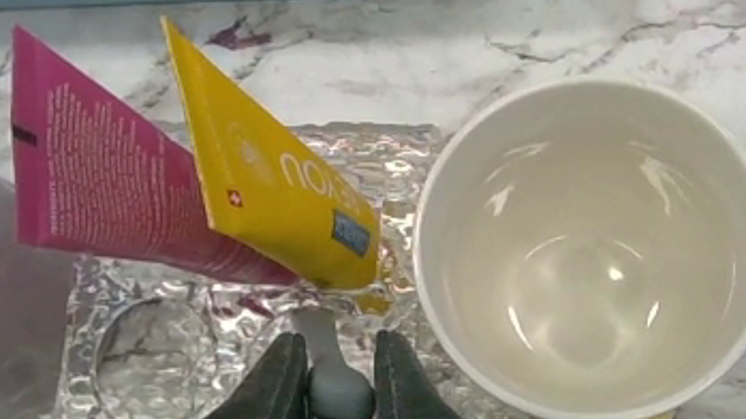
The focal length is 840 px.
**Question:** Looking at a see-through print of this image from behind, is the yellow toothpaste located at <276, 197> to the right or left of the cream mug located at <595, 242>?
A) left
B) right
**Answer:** B)

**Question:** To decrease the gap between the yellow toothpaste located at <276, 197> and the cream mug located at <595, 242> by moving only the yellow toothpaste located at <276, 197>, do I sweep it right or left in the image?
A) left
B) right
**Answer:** B)

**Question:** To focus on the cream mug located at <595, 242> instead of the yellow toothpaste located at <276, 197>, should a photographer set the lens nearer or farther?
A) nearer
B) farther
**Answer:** B)

